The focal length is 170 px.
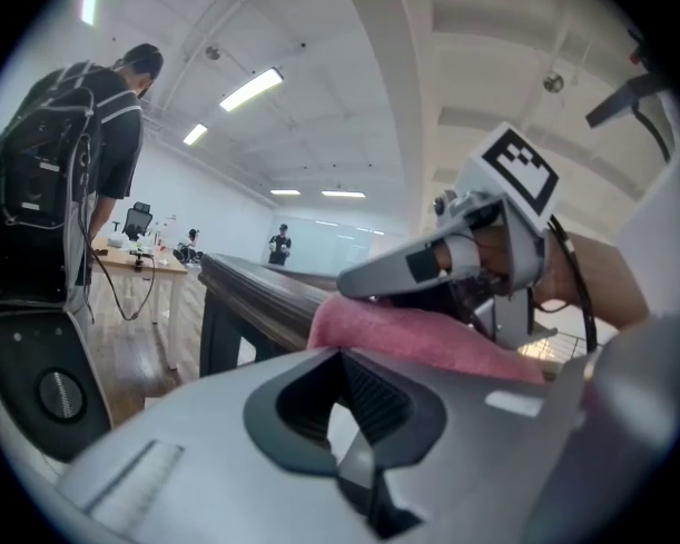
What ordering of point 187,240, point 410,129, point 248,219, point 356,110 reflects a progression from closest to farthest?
1. point 410,129
2. point 356,110
3. point 187,240
4. point 248,219

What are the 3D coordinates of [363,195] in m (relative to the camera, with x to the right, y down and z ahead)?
(0.543, -1.766, 3.648)

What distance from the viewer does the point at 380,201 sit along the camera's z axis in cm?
469.0

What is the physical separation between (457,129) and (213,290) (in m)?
3.482

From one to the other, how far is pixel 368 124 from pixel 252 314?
11.807ft

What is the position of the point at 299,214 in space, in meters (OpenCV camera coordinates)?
(-1.405, -2.033, 5.631)

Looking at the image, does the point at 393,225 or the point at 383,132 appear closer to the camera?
the point at 383,132

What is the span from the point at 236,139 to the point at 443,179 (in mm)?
5201

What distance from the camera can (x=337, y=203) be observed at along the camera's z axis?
5.250 m

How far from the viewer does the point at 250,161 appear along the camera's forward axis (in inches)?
168.93

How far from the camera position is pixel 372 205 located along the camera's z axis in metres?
4.833

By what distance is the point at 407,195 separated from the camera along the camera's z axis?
1.803 meters

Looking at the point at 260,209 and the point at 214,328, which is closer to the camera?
the point at 214,328

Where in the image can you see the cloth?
[423, 338]

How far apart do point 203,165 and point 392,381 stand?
18.897 ft

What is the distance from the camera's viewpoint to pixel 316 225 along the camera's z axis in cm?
534.2

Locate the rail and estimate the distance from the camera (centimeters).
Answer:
(262, 283), 16.4 centimeters

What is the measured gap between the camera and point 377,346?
10.6cm

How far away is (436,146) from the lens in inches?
93.83
